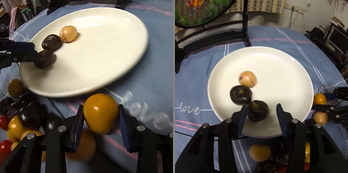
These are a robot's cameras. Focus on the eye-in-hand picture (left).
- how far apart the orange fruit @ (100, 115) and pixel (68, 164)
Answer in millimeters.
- 84 millimeters
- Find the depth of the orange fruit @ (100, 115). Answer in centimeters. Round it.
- 10 centimeters
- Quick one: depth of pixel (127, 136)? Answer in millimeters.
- 72 millimeters
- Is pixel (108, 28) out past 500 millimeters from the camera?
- No
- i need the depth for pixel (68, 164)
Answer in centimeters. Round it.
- 11 centimeters
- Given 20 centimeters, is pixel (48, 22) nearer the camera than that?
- No
